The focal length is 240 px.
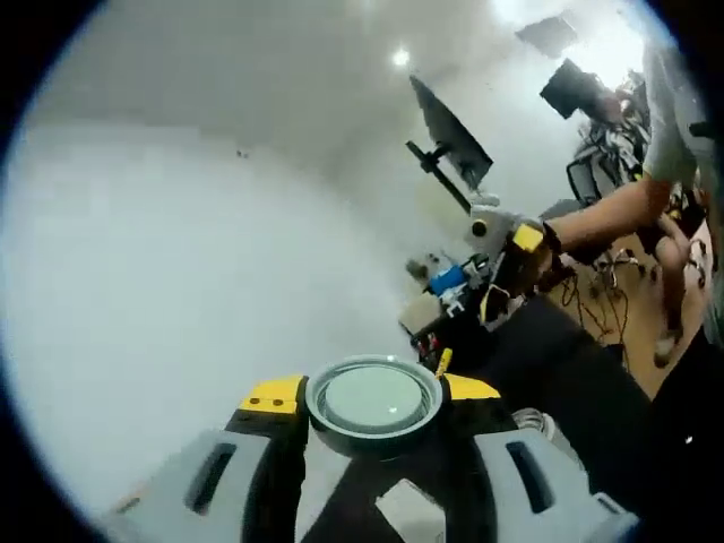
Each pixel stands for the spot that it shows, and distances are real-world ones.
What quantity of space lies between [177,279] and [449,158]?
1.097 meters

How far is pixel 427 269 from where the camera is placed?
235.6cm

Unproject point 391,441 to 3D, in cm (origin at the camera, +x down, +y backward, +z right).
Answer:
(6.3, -7.1, 0.9)

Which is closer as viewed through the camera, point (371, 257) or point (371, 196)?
point (371, 257)

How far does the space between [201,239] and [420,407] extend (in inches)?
34.20

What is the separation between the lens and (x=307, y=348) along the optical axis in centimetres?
76.1

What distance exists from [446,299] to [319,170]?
1.910m

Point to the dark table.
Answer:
[566, 362]

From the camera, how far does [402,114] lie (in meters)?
2.195

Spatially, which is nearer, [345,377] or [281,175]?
[345,377]

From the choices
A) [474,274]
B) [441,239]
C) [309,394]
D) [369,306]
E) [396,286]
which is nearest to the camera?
[309,394]

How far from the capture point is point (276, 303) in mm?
799

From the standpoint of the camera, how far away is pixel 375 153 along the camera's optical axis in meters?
2.373

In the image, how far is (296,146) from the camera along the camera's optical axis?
1902 millimetres

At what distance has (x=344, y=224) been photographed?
1.841 meters

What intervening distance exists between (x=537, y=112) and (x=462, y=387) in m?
3.102

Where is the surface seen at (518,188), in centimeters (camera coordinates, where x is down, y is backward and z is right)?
(-85.0, -198.9, 155.8)

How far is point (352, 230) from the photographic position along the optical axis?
188.6 cm
